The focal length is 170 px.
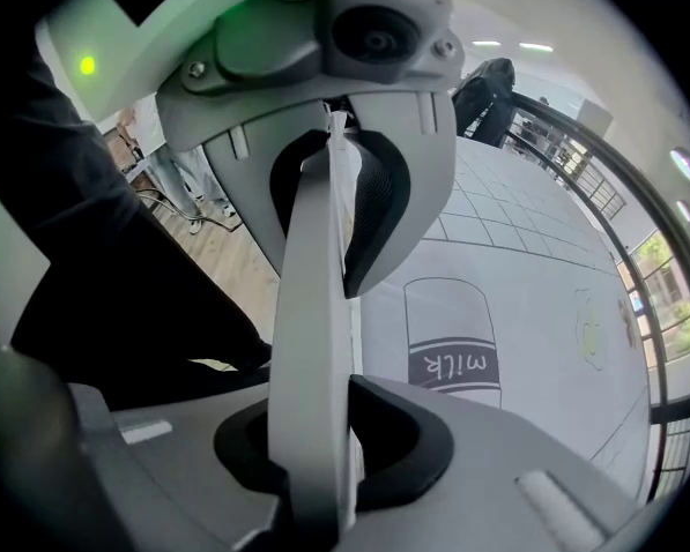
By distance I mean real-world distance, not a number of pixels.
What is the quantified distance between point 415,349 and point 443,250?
114 mm

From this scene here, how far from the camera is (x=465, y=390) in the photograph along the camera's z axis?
10.7 cm

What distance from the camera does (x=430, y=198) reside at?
0.221ft

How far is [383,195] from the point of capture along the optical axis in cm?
7.7

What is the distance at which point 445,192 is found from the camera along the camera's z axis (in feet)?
0.212

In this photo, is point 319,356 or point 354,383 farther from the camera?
point 354,383

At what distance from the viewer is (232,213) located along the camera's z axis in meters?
1.376

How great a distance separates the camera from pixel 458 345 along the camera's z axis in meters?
0.127

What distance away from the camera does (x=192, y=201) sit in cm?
115.7

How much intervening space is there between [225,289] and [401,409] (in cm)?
124.5

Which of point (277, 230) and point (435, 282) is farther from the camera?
point (435, 282)

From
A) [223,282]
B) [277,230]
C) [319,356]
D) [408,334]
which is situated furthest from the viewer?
[223,282]

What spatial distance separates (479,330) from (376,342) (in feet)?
0.316

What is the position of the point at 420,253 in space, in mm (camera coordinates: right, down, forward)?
(80, -24, 177)

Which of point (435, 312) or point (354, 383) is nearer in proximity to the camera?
point (354, 383)

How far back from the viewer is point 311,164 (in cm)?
10.3

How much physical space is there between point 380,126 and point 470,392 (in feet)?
0.582

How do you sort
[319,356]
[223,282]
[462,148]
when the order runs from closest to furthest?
[319,356] → [462,148] → [223,282]

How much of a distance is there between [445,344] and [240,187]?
0.171m

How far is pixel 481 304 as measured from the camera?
14.5cm

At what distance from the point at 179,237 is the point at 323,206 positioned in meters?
2.040

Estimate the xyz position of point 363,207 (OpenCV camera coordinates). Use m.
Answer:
(0.010, -0.038, 0.092)

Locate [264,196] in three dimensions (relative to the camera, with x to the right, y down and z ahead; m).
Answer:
(-0.034, -0.034, 0.066)
